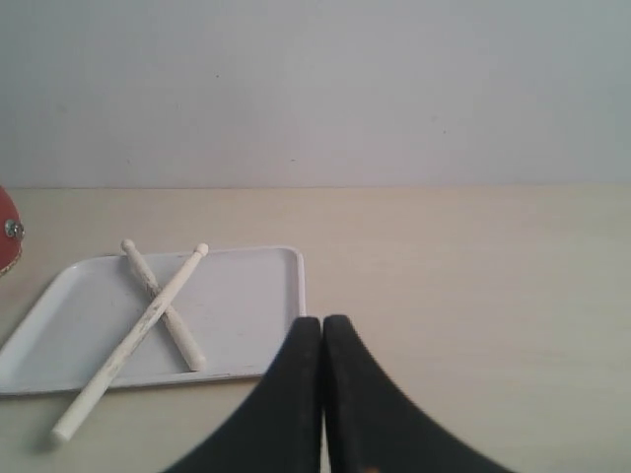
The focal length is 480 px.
Give the pixel coordinates of the white tray. 251,306
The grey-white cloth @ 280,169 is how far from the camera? I can't see the grey-white cloth here.
